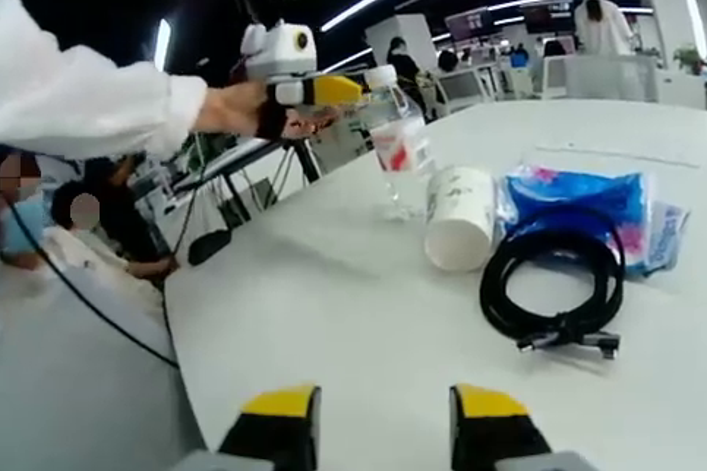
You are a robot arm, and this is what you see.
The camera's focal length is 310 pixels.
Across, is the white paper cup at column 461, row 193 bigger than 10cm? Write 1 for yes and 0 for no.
0
